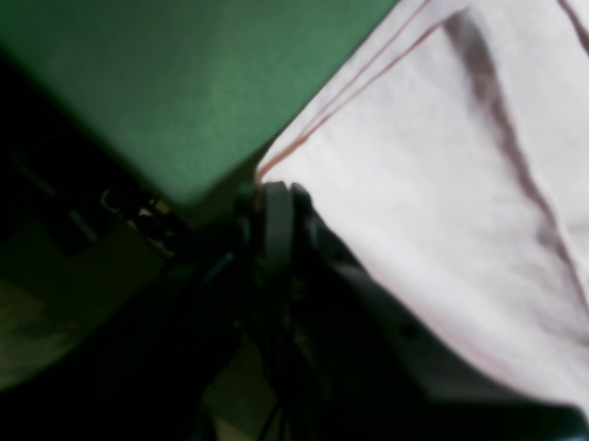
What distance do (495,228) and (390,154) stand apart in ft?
0.264

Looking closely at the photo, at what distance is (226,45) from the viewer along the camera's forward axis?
0.135m

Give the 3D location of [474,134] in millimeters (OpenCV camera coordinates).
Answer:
(94, -45, 183)

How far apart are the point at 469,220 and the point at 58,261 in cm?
93.5

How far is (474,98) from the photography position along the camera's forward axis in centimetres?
17.9

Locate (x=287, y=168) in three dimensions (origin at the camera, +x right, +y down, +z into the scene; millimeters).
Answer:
(-4, -24, 153)

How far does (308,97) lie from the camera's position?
0.495ft

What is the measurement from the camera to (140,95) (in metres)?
0.128

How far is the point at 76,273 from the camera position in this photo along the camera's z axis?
0.820 metres

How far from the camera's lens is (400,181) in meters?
0.175

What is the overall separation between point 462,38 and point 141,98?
0.154 m

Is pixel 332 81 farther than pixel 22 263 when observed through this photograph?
No

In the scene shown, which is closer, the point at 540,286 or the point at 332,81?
the point at 332,81

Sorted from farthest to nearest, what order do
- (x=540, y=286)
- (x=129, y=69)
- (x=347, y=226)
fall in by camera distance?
1. (x=540, y=286)
2. (x=347, y=226)
3. (x=129, y=69)

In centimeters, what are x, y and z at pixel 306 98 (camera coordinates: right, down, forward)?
(0.5, -5.5, 15.0)

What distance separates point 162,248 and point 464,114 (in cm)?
73.4

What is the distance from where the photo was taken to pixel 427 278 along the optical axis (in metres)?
0.179

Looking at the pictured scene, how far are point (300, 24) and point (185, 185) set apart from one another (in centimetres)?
8.5

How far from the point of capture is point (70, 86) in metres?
0.119

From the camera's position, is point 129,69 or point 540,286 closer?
point 129,69

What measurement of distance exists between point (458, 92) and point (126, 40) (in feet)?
0.509

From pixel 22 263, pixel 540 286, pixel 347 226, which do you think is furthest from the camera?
pixel 22 263

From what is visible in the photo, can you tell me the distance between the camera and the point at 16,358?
2.631 feet
